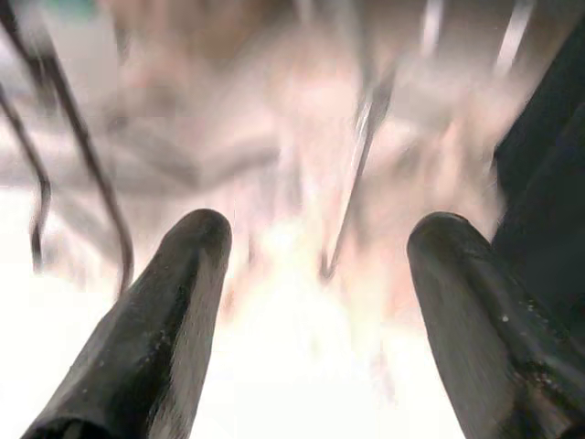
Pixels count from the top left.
shallower of the spot at pixel (337,317) and the spot at pixel (167,297)	spot at pixel (167,297)
the spot at pixel (39,281) camera distance (cm)	96.0
the spot at pixel (481,134) depth (cm)	77.4
the spot at pixel (287,298) z distance from camera (cm)	74.7
larger camera distance the spot at pixel (411,368) or the spot at pixel (277,200)	spot at pixel (277,200)
